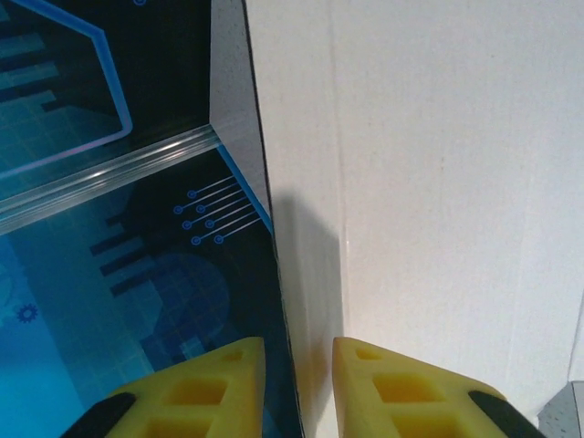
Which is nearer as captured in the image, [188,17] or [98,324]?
[188,17]

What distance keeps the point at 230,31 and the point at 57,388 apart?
0.593 meters

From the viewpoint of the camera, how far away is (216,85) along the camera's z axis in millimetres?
590

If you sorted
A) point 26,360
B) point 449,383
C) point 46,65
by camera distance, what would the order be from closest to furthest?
point 449,383 < point 46,65 < point 26,360

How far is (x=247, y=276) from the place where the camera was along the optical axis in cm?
68.6

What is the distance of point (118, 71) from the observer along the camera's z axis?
20.51 inches

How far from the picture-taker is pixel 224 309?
654mm

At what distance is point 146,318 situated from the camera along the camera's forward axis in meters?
0.621

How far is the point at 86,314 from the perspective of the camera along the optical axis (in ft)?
1.978

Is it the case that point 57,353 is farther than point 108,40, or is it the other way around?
point 57,353

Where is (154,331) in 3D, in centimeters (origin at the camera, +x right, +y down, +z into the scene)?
(-24.0, 18.9, 61.6)

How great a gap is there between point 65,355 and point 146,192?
314mm

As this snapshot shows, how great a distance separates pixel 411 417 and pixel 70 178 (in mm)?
743

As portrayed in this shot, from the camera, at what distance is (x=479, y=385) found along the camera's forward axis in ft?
0.213

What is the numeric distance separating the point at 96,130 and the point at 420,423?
67.1 cm

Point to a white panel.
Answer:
(438, 182)

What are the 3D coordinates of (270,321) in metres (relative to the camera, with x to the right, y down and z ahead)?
(-0.042, 0.184, 0.664)

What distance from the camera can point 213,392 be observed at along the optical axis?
7.1cm
